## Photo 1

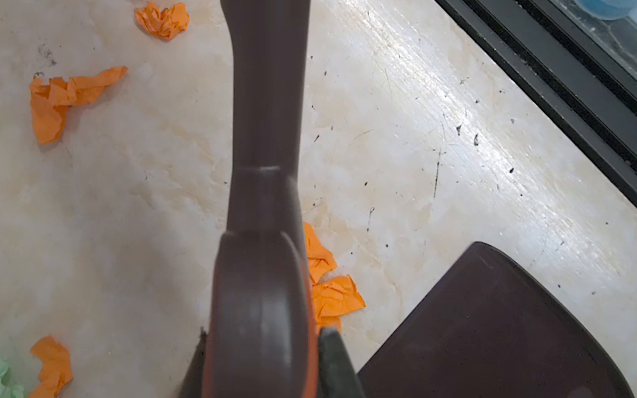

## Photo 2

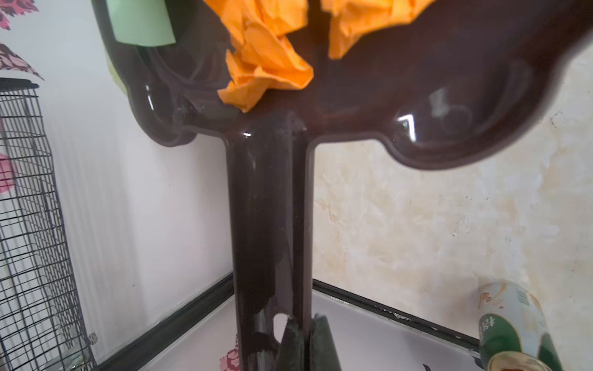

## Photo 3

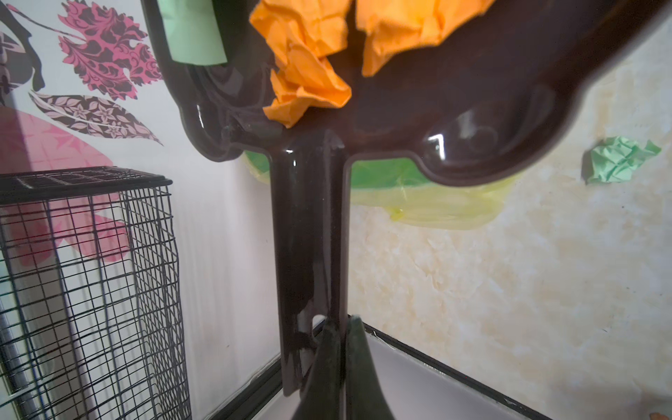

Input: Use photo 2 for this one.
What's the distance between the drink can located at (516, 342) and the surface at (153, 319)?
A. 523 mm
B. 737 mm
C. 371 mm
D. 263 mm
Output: A
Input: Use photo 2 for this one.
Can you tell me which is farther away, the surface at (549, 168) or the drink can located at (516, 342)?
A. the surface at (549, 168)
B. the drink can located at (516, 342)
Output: A
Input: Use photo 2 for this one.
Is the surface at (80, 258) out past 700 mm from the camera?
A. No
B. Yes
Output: A
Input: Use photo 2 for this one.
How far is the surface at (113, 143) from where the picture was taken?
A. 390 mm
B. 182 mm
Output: A
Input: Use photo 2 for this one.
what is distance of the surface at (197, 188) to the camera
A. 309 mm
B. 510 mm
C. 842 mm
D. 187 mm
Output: B
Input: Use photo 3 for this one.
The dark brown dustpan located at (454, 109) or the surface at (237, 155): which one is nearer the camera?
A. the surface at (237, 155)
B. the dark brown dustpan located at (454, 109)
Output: B
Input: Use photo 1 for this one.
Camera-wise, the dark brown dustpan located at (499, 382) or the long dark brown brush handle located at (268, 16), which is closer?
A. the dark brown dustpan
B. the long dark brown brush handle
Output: B
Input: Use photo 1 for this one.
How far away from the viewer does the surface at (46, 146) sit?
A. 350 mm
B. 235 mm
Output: A
